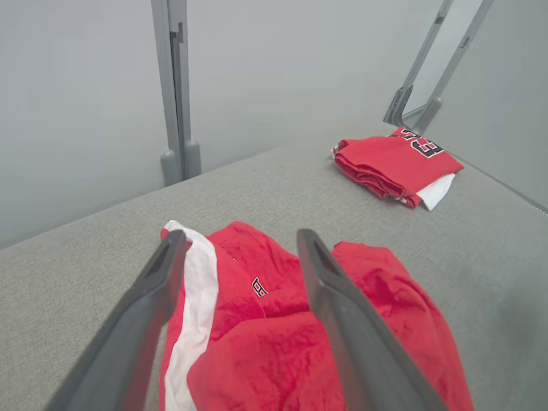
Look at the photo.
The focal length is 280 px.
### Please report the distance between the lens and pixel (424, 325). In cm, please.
23.5

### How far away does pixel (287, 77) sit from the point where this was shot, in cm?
79.2

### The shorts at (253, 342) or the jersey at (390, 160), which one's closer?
shorts

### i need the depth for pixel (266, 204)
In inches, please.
15.5

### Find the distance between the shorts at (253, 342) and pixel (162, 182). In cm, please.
59.3

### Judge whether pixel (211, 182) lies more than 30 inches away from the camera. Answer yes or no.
No.

